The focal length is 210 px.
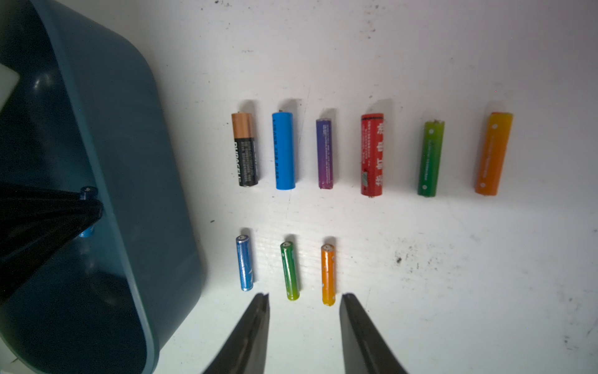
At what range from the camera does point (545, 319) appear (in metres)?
0.137

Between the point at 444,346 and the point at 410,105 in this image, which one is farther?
the point at 444,346

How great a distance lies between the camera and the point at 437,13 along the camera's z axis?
0.384ft

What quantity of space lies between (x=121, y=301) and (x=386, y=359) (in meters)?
0.269

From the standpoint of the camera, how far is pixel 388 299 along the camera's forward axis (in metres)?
0.157

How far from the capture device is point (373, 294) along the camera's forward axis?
0.159 meters

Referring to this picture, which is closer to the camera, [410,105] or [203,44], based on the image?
[410,105]

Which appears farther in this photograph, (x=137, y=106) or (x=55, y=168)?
(x=55, y=168)

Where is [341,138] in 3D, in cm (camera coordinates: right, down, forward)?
(2.9, -3.0, 14.1)

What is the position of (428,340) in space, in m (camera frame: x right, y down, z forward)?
(0.097, 0.107, 0.157)

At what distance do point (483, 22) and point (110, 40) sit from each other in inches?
8.44

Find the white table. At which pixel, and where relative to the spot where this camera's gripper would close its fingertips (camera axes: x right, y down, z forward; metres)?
(453, 291), offset (0.107, 0.018, 0.051)

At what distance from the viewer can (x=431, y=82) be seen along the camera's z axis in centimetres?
12.4

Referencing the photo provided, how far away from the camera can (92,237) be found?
0.209 meters

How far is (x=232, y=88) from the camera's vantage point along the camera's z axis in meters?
0.151

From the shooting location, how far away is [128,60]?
137 mm

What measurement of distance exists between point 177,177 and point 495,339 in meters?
0.259

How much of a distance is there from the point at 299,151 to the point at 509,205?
0.135 metres
